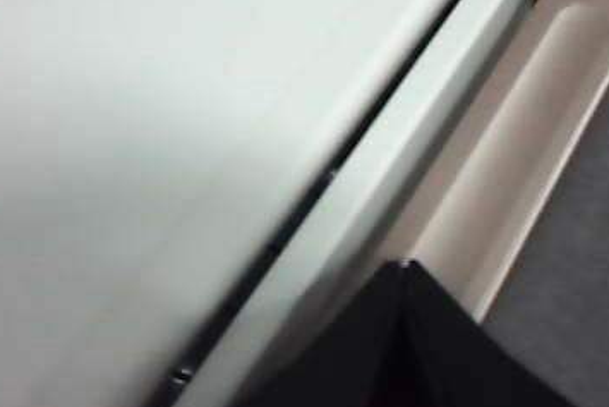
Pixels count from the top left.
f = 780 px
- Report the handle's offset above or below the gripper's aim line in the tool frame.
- 1.8cm up.
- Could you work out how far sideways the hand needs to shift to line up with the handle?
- 2.2cm to the right.
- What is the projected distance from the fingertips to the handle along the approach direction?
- 2.7cm.
